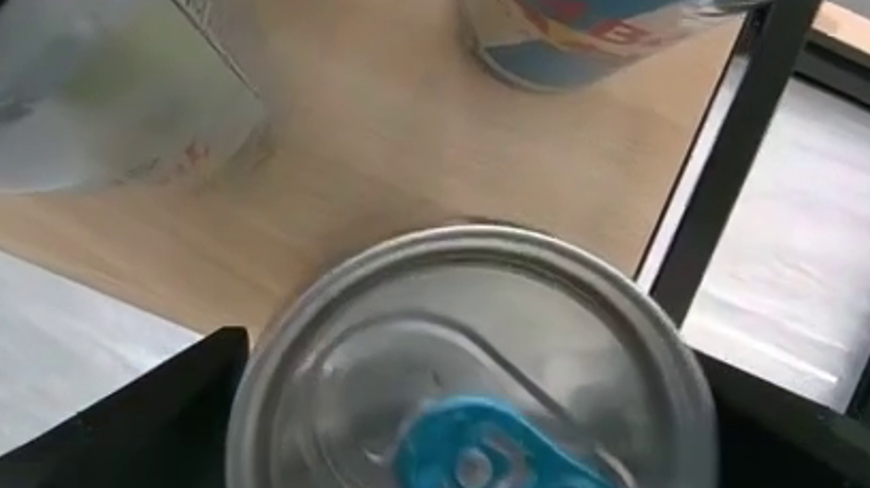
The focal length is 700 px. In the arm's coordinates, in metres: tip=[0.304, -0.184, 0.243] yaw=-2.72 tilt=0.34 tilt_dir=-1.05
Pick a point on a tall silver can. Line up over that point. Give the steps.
Tall silver can: pixel (472, 442)
Spot straight below the gripper: (447, 366)
Error right in the image ≈ 0.001 m
Error up in the image ≈ -0.001 m
Image right, in the arm's axes = (cos(yaw), sin(yaw)) = (cos(-2.72), sin(-2.72)) = (-0.912, -0.409)
Image up, in the arm's axes = (-sin(yaw), cos(yaw)) = (0.409, -0.912)
Move = error right × image right + error up × image up = 0.001 × (-0.912, -0.409) + (-0.001) × (0.409, -0.912) = (-0.001, 0.001) m
Target = tip + move = (0.304, -0.184) + (-0.001, 0.001) = (0.303, -0.183) m
Distance to move = √((-0.001)² + 0.001²) = 0.001 m
Lined up already (within 0.02 m)? 0.001 < 0.02, so yes
